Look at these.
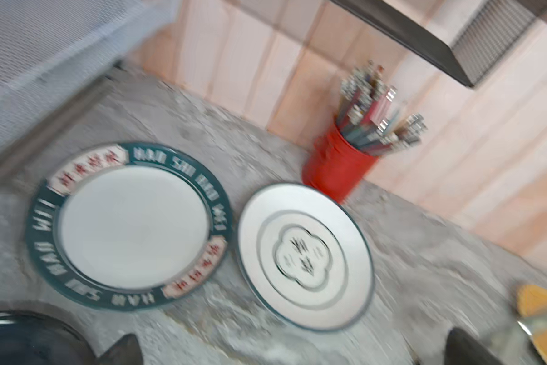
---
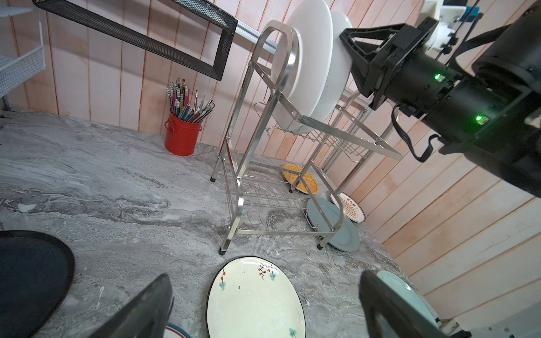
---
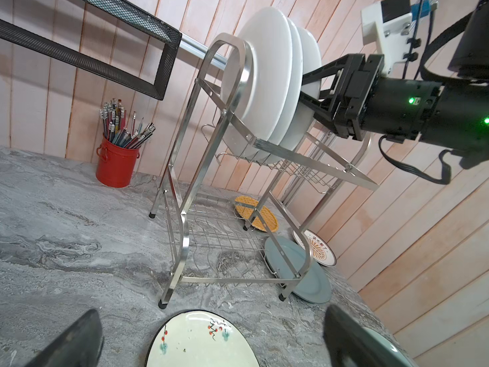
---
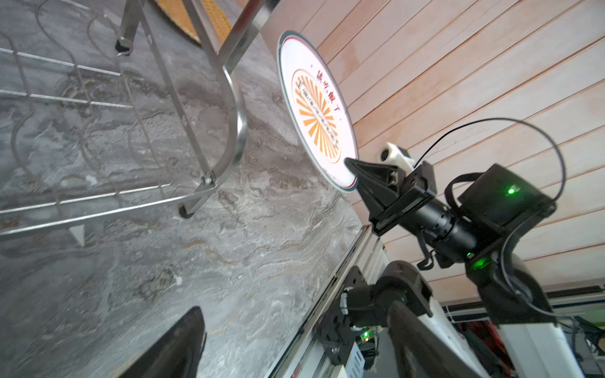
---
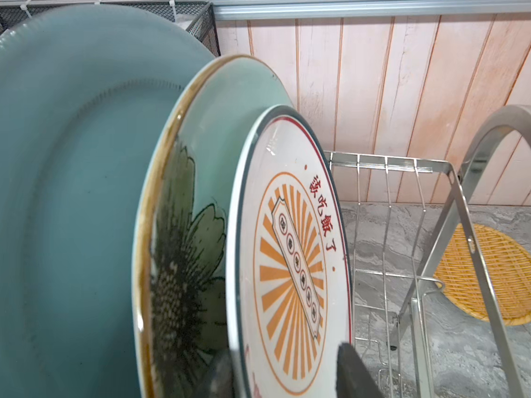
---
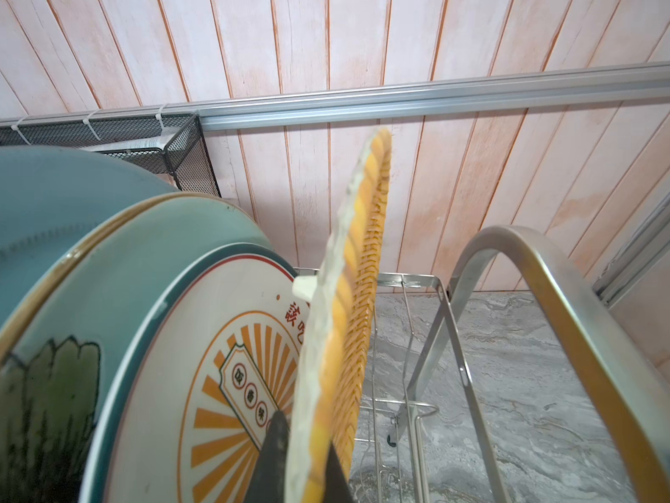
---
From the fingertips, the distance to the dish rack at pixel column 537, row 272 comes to 10.7 centimeters.
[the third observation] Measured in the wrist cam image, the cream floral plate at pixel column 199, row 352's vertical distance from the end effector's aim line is 30.1 centimeters down.
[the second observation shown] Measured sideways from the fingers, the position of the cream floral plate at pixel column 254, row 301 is 1.7 centimeters to the left.
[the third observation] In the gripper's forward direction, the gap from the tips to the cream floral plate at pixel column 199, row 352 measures 16.0 centimeters.
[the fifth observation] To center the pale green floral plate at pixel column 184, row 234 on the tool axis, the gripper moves 3.2 centimeters to the left and 2.6 centimeters up.
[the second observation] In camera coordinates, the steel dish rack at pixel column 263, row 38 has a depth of 38.0 centimeters.
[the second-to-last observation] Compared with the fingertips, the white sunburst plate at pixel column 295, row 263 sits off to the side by 0.8 centimeters to the right.
